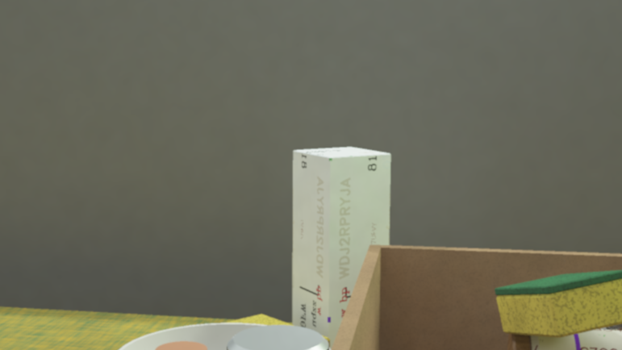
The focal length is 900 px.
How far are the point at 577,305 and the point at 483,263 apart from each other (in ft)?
0.688

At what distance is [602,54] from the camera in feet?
3.707

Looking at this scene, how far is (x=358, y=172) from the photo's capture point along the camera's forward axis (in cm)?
90.0

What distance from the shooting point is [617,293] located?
0.660 meters

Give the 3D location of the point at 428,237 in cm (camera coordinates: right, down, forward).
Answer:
(15.6, 8.3, 119.3)

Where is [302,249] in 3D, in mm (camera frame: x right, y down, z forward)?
(-8, 78, 938)

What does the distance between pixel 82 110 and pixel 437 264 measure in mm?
604

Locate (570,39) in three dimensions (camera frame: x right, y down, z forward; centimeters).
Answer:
(32.6, -17.0, 113.3)

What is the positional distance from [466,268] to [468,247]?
329mm

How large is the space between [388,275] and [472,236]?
1.113 feet

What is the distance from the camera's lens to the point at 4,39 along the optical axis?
1248 mm

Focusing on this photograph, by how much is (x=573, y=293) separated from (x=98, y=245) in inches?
30.89

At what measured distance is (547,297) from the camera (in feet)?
2.141

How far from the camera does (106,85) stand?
1234 mm

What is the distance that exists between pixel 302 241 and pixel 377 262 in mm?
133

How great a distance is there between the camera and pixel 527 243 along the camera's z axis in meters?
1.175

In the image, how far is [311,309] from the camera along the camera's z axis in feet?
3.055

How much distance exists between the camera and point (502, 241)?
3.869 ft
